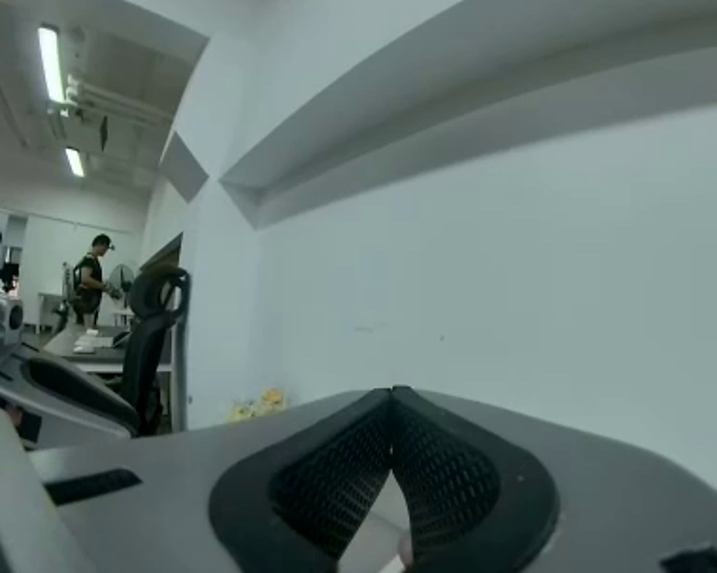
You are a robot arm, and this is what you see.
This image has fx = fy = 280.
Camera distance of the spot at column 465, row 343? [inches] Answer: Roughly 15.9 in
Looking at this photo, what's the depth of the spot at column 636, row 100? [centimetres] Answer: Roughly 22.1 cm
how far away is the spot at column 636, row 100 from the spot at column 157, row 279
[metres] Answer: Roughly 1.138 m
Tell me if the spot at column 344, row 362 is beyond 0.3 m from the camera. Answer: Yep
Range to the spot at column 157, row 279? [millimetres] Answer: Roughly 779 mm
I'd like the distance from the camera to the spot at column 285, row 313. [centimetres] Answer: Roughly 77.8 cm
